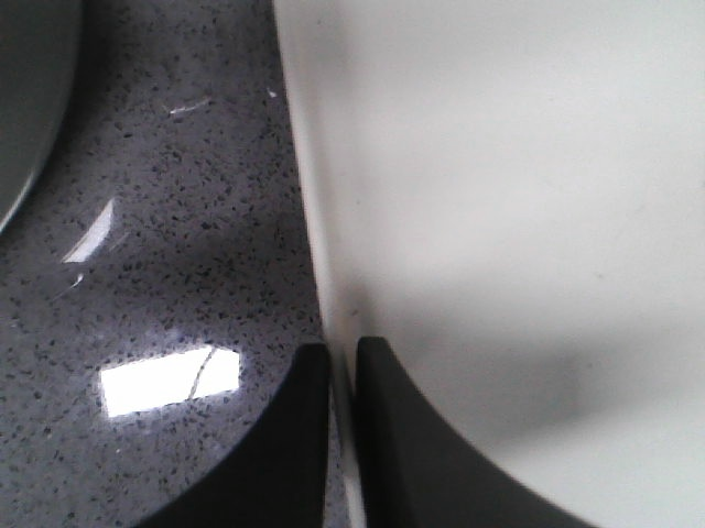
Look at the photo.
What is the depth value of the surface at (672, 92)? 5.4 in
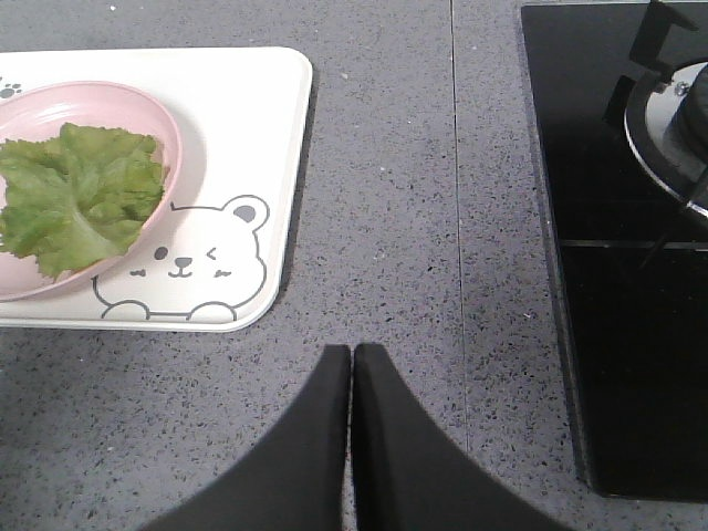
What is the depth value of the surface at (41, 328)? 13.6 in
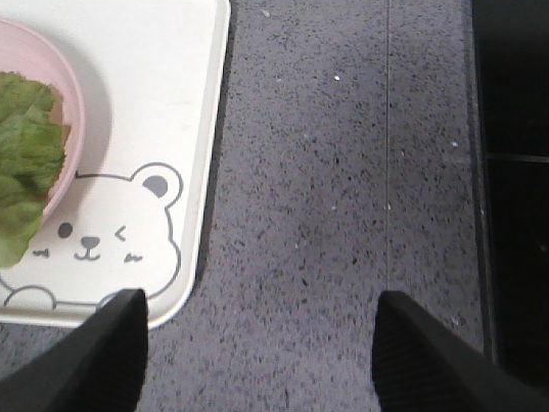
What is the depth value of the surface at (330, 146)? 12.8 in
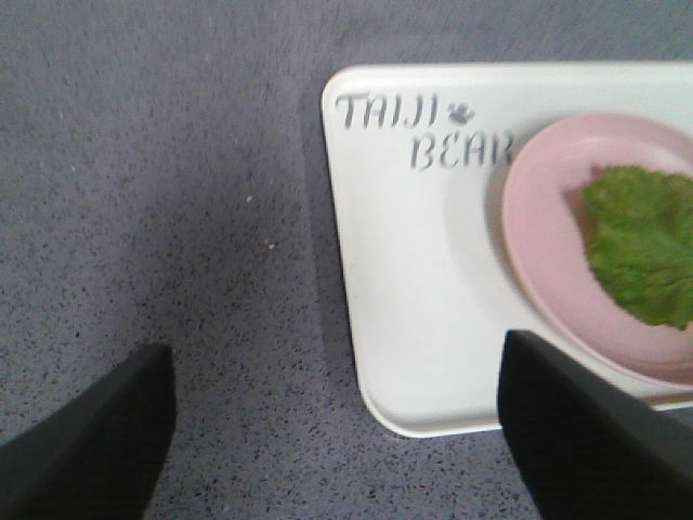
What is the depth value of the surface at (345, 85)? 15.3 in
